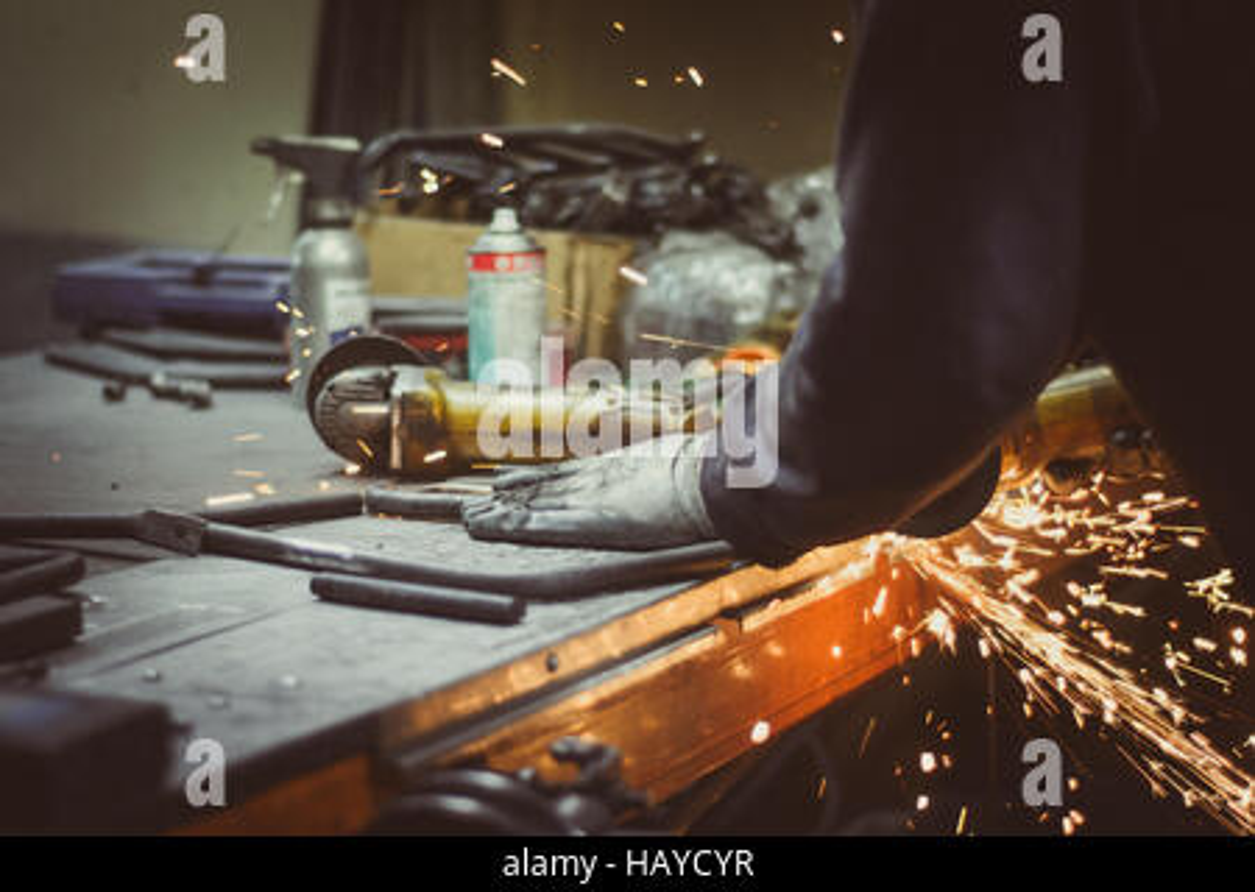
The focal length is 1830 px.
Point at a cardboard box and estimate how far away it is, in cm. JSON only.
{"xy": [564, 271], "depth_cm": 210.7}
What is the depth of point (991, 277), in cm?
106.8
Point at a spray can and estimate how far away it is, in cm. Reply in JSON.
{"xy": [322, 252], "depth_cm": 175.1}
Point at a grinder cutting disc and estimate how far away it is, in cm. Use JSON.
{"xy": [358, 388], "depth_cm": 153.0}
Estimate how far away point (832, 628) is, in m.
1.355
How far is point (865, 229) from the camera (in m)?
1.087
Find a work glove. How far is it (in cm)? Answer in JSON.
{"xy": [601, 500], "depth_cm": 132.7}
